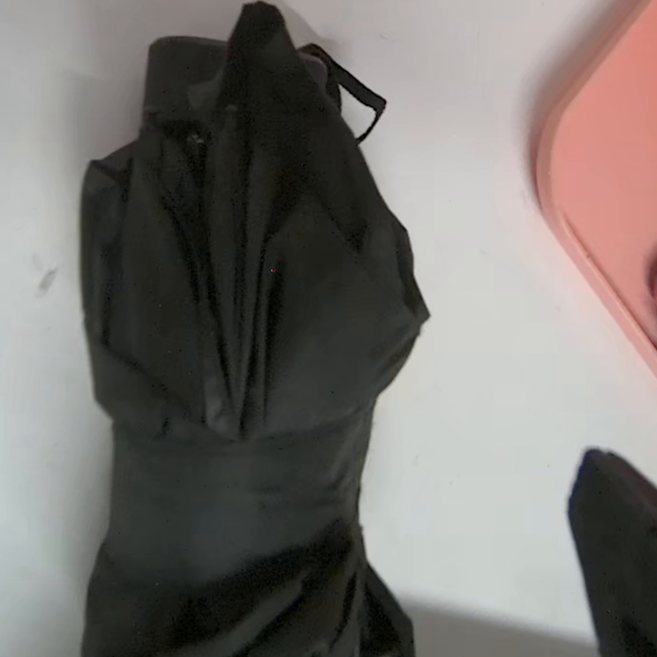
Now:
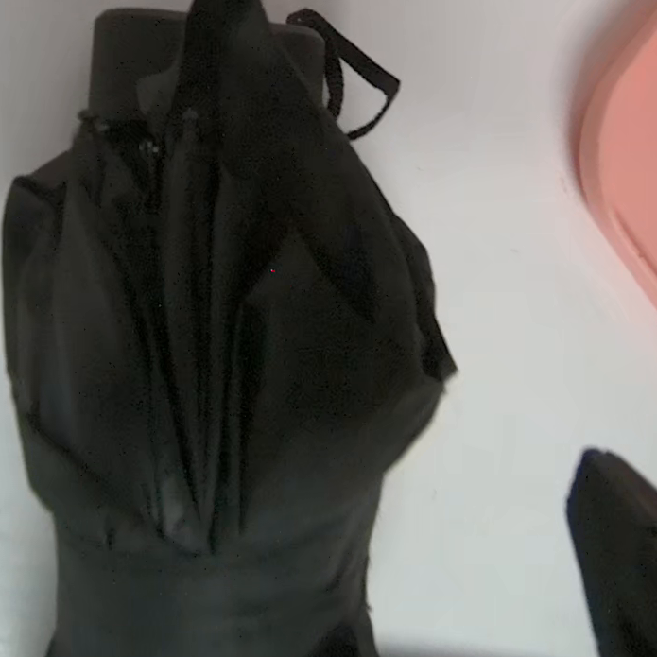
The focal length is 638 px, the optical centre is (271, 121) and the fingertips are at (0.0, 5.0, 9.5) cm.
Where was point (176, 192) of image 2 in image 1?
[220, 164]
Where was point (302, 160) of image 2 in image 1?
[312, 137]
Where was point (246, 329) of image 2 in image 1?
[272, 263]
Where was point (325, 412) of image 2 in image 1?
[329, 332]
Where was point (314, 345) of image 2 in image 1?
[322, 280]
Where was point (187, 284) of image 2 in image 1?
[228, 232]
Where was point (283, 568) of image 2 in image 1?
[295, 457]
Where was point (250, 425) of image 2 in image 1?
[273, 340]
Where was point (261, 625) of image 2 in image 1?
[279, 501]
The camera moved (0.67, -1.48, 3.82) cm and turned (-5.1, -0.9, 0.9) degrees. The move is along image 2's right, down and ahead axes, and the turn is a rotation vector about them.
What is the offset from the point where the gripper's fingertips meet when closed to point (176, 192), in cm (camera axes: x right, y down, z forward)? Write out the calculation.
In image 1: (220, 164)
Lens distortion: small
Without the rotation = (220, 164) rotated by (5.1, 0.9, -0.9) degrees = (230, 108)
Disparity in y = 108 - 192 = -84 px
Pixels from centre = 108 - 121 = -13 px
Depth = (focal length · move down - pixels from centre · move ahead) / disparity = (638 · (-1.48) - (-13) · 3.82) / (-84) = (-944.24 - (-49.66)) / (-84) = -894.58 / (-84) = 10.6 cm
Right of the camera = (x - centre x) · depth / focal length = (176 - 271) · 10.6 / 638 = -1.6 cm
Down from the camera = (y - centre y) · depth / focal length = (192 - 121) · 10.6 / 638 = 1.2 cm
From the fingertips = (right, down, depth) - fingertips = (-1.6, 1.2, 10.6) - (0.0, 5.0, 9.5) = (-1.6, -3.8, 1.1) cm
Between the fingers? no
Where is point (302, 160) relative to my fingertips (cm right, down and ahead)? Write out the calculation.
In image 1: (312, 137)
Lens distortion: small
Without the rotation = (312, 137) rotated by (5.1, 0.9, -0.9) degrees = (322, 79)
Disparity in y = 79 - 160 = -81 px
Pixels from centre = 79 - 121 = -42 px
Depth = (focal length · move down - pixels from centre · move ahead) / disparity = (638 · (-1.48) - (-42) · 3.82) / (-81) = (-944.24 - (-160.44)) / (-81) = -783.8 / (-81) = 9.7 cm
Right of the camera = (x - centre x) · depth / focal length = (302 - 271) · 9.7 / 638 = 0.5 cm
Down from the camera = (y - centre y) · depth / focal length = (160 - 121) · 9.7 / 638 = 0.6 cm
From the fingertips = (right, down, depth) - fingertips = (0.5, 0.6, 9.7) - (0.0, 5.0, 9.5) = (0.5, -4.4, 0.2) cm
Between the fingers? no
